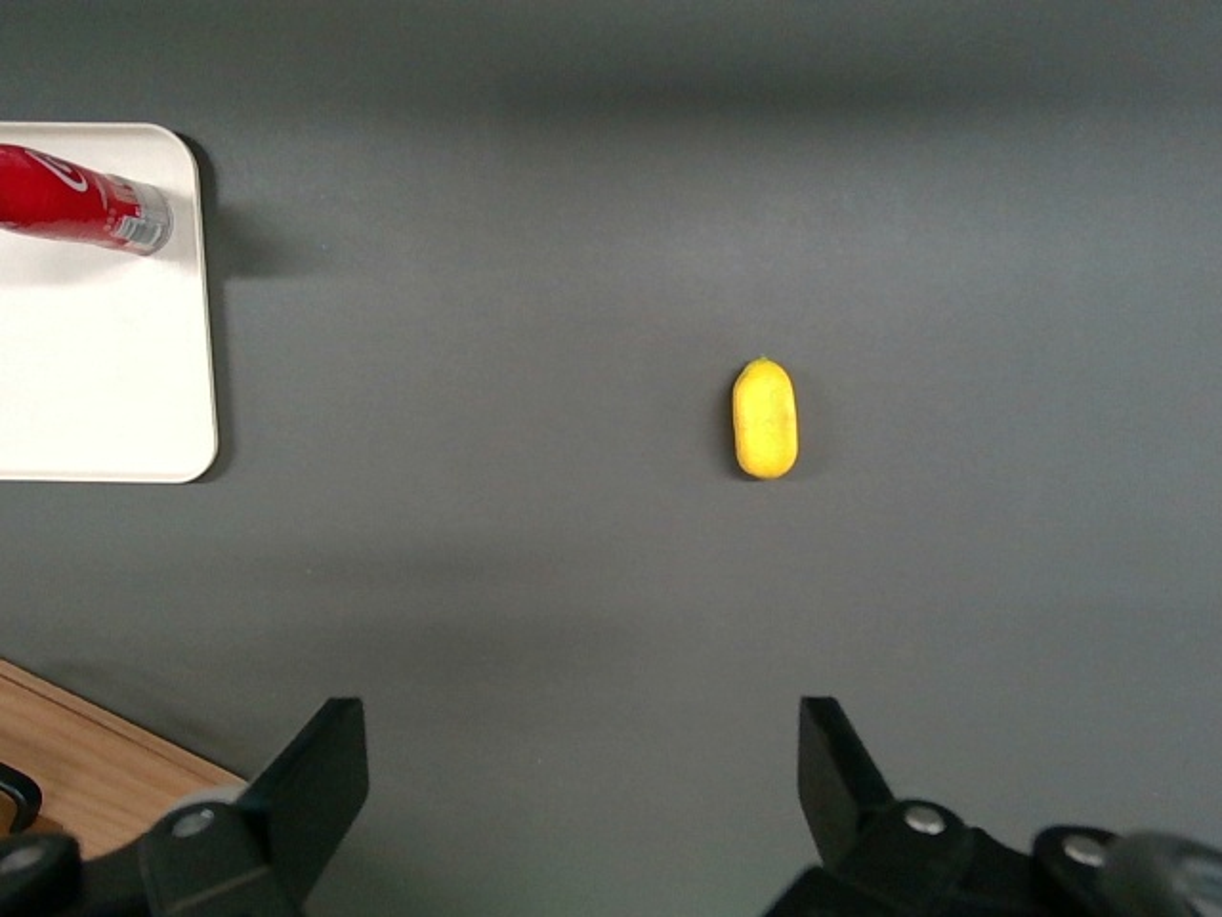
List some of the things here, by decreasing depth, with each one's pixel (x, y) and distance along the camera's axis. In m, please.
brown wooden box: [104, 780], 0.555 m
white tray: [105, 362], 0.554 m
yellow oblong object: [764, 405], 0.515 m
red soda can: [42, 195], 0.423 m

